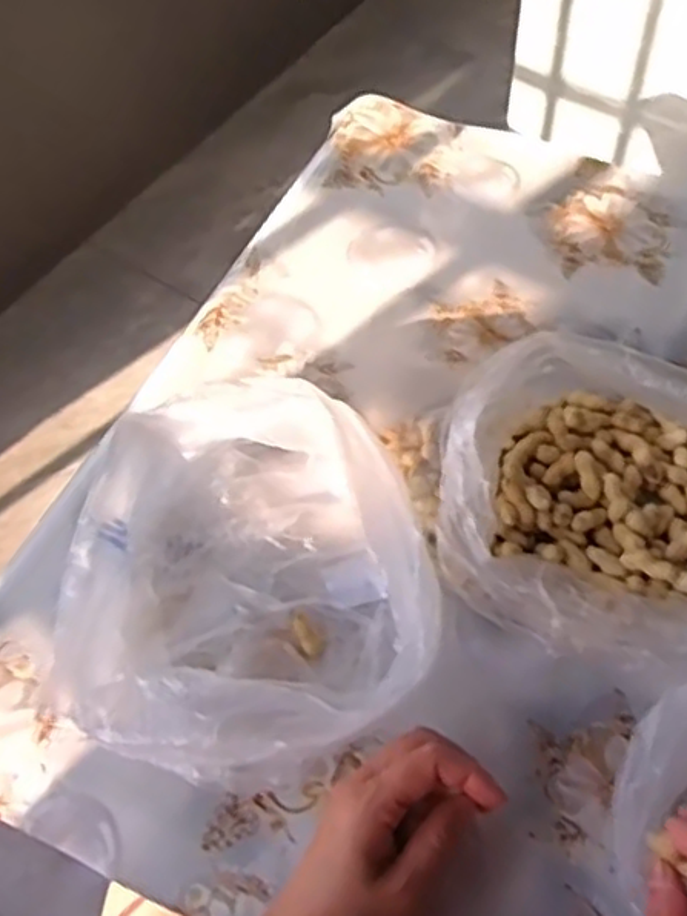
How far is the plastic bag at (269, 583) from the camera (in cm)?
51.2
